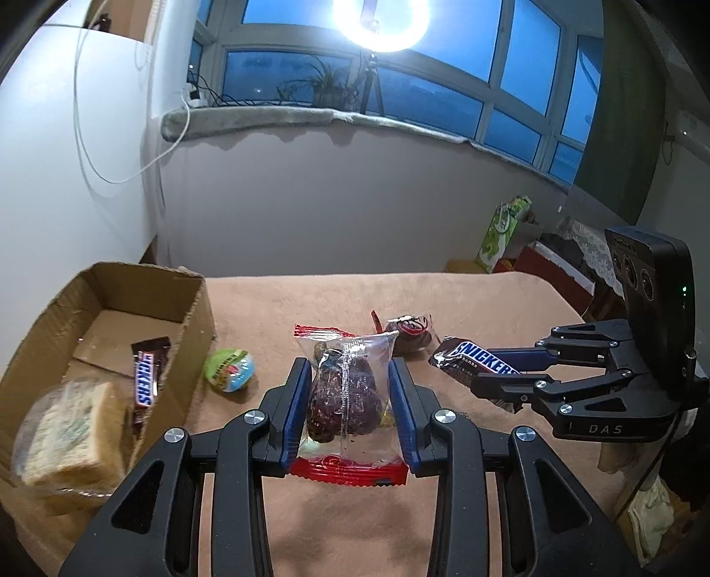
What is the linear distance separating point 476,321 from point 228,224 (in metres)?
0.63

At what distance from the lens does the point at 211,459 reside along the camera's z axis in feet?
0.20

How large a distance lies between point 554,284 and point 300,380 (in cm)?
92.9

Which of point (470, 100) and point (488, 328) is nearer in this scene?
point (488, 328)

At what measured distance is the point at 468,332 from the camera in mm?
306

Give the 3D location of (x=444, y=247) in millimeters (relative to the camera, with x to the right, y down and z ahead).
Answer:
(335, -172, 916)

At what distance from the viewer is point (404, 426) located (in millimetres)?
80

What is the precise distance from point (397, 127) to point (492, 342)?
23.18 inches

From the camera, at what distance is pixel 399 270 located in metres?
0.93

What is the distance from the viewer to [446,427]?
72 mm

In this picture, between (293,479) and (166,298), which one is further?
(166,298)

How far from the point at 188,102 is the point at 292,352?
2.895 feet

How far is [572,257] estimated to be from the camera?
861 mm

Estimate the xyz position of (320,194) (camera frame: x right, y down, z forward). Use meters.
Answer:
(-0.077, -0.267, 0.683)

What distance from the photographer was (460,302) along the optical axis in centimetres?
34.9

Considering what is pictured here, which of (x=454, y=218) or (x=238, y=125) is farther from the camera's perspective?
(x=454, y=218)

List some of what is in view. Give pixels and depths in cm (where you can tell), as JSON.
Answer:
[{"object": "wrapped yellow cake", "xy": [73, 435]}, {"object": "open cardboard box", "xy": [195, 310], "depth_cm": 18.1}, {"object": "tan-covered desk", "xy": [488, 302], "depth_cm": 36.2}]

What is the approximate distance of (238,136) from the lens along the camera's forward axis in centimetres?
52.8
